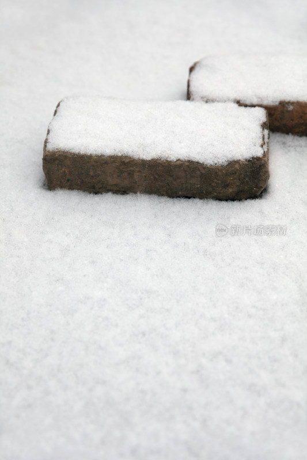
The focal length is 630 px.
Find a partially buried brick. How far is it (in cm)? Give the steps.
Pixel: (156, 149)
Endpoints: (44, 144), (267, 152)
Apparent size = sqrt((267 - 44)^2 + (152 - 144)^2) = 223 px
Actual size ≈ 20.5 cm
Distance = focal length * actual size / apparent size = 630 * 20.5 / 223 = 57.9 cm
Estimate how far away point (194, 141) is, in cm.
57.3
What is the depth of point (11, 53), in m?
0.772
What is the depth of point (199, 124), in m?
0.590
